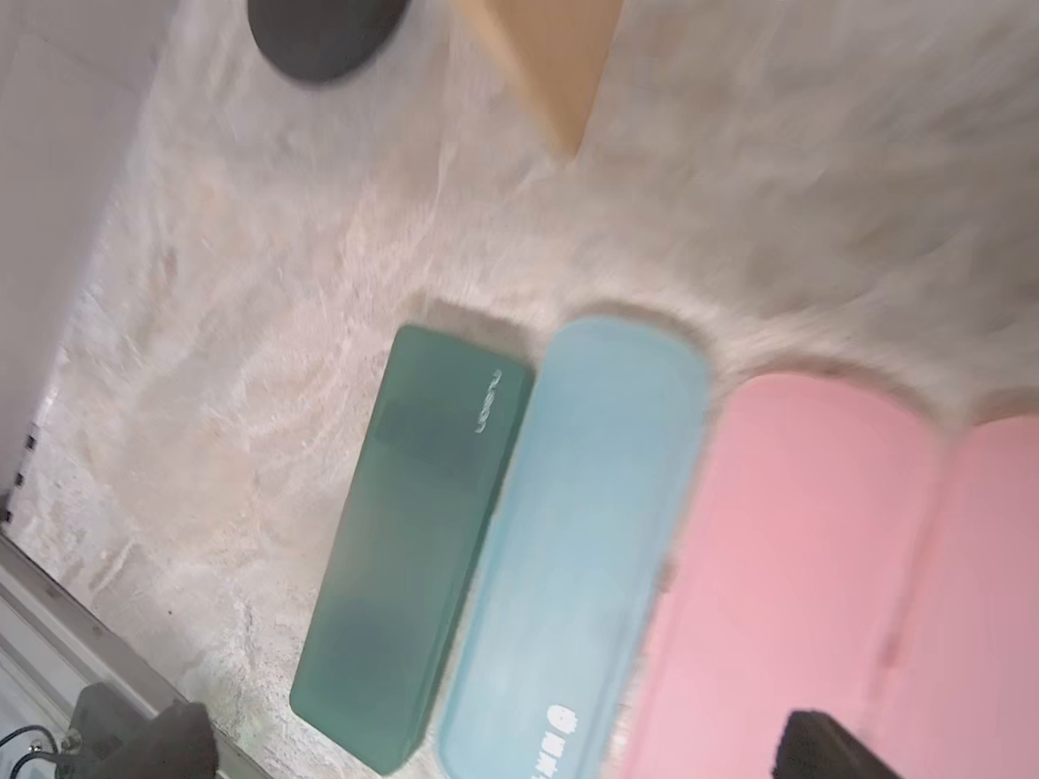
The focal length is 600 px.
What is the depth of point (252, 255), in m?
0.375
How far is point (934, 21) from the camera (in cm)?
23.7
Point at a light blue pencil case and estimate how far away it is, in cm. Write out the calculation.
Pixel: (610, 441)
Opposite edges: (484, 548), (652, 601)
Span in pixels = √((652 − 484)² + (601 − 548)²) = 176 px
Actual span ≈ 8.4 cm
Depth = focal length × actual span / span in pixels = 600 × 8.4 / 176 = 28.6 cm
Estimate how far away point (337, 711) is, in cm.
32.0
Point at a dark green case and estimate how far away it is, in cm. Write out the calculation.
Pixel: (450, 397)
Opposite edges: (344, 747), (468, 343)
Span in pixels = √((468 − 344)² + (747 − 343)²) = 423 px
Actual span ≈ 21.0 cm
Depth = focal length × actual span / span in pixels = 600 × 21.0 / 423 = 29.8 cm
